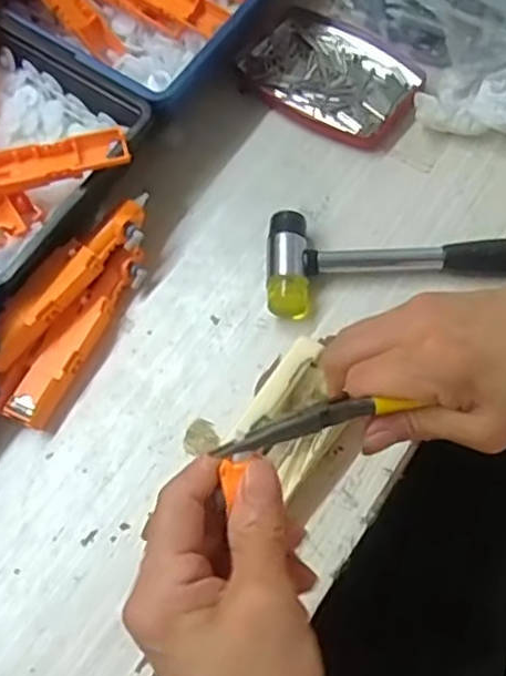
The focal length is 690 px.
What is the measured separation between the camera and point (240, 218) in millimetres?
436

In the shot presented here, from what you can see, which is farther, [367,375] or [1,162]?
[1,162]

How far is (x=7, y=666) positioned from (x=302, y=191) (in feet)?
1.020

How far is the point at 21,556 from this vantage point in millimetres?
372

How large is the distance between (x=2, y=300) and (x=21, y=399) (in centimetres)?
5.7

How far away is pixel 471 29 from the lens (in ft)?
1.368

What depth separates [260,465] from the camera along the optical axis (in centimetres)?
25.5

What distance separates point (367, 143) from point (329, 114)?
3.6 centimetres

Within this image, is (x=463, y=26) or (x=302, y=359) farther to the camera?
(x=463, y=26)

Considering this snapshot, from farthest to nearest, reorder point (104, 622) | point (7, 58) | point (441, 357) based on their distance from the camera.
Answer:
point (7, 58) > point (104, 622) > point (441, 357)

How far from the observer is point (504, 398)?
0.251m

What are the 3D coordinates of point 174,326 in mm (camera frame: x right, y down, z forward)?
(-46, -7, 412)

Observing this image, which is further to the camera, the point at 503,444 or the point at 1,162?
the point at 1,162

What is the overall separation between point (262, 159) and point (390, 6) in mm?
137

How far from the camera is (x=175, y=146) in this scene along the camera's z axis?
465 mm

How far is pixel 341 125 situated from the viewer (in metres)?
0.455

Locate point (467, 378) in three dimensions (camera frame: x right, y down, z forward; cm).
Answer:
(8.0, 1.5, 24.9)

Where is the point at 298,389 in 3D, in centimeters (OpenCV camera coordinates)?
(2.5, 2.7, 36.5)

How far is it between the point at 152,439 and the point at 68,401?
5.5 centimetres

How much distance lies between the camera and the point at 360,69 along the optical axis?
18.60 inches

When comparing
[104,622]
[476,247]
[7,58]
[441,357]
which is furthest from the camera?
[7,58]

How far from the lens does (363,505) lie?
0.354m

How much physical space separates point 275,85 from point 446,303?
0.863ft
